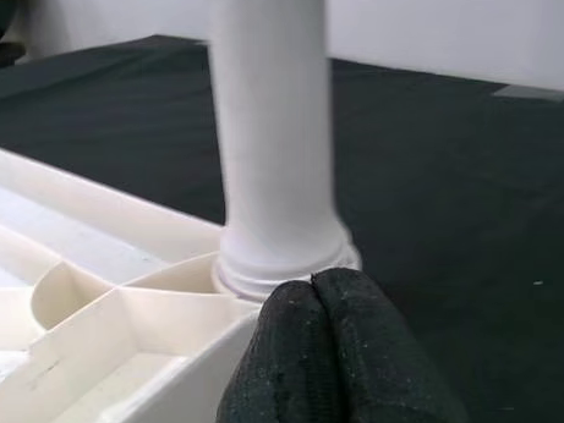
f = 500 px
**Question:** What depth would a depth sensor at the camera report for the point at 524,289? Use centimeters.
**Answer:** 23.8 cm

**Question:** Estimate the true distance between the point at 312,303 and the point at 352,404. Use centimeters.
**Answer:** 2.1 cm

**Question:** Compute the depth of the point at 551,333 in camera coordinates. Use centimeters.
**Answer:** 21.0 cm

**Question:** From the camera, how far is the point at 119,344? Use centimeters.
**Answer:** 20.0 cm

